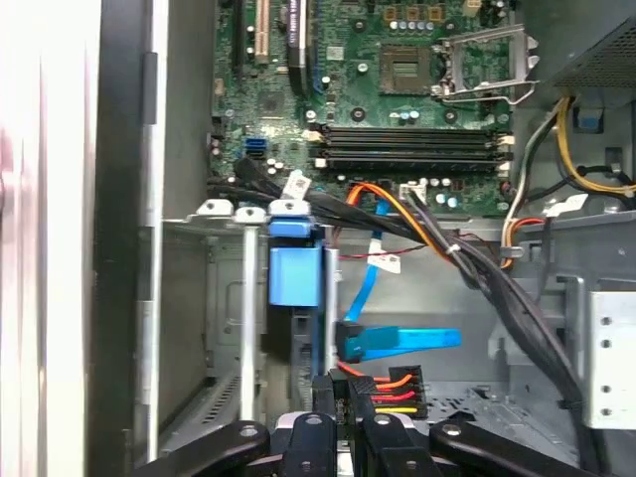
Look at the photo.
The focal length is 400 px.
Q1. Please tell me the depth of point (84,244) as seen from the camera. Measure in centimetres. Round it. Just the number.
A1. 34

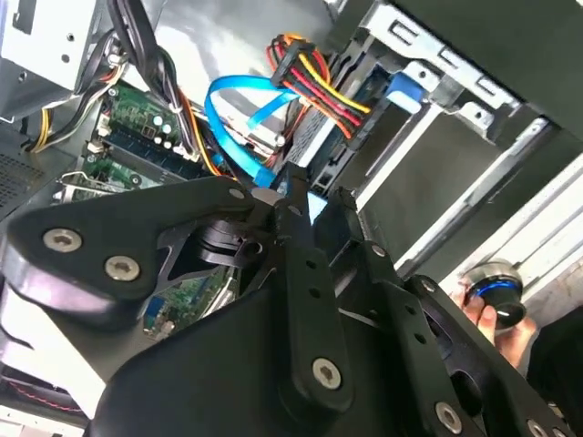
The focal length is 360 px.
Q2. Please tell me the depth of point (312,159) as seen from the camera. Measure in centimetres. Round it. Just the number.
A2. 20

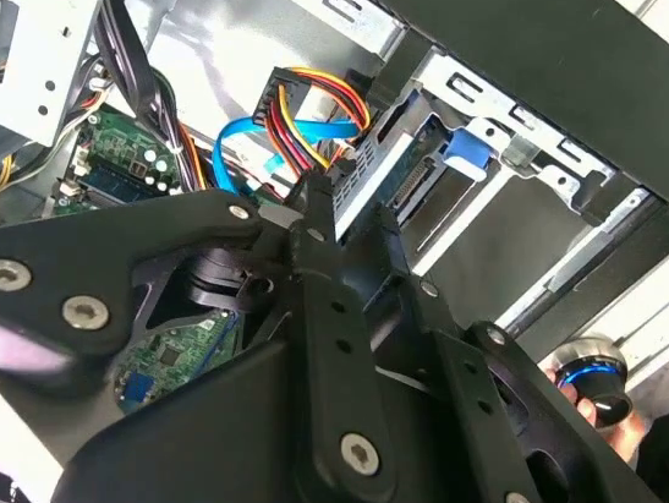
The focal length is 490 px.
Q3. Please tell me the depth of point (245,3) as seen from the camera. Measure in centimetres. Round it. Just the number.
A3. 29

